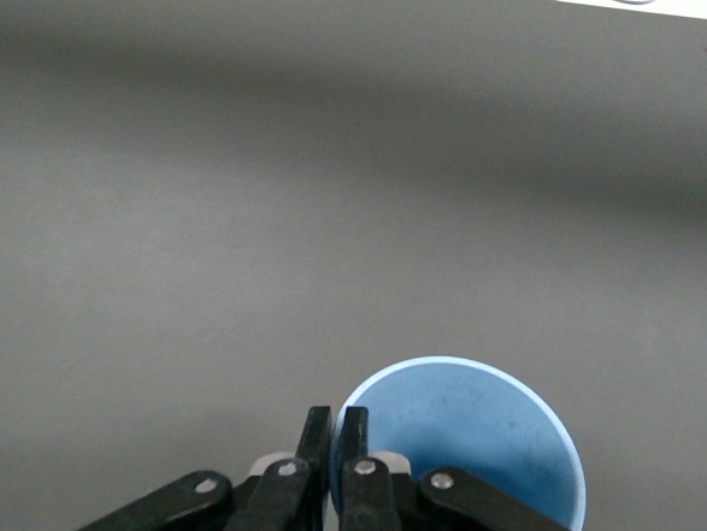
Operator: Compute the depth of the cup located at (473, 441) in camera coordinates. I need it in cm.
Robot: ~17.6 cm.
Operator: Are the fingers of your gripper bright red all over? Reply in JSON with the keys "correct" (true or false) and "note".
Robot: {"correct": false, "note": "The gripper fingers are mostly black, not bright red."}
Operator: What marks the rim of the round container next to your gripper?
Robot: A paler, lighter edge
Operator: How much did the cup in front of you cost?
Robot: I can't tell the cup's price from this photo.
